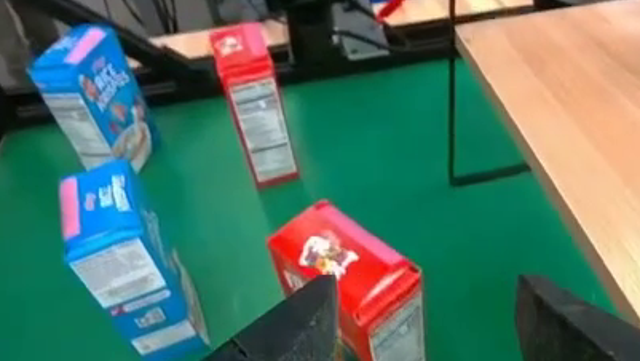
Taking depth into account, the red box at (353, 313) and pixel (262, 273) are 200 mm apart.
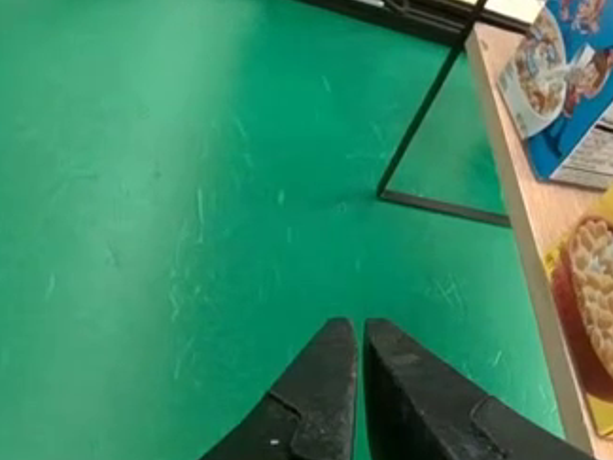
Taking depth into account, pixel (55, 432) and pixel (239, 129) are 249 mm apart.
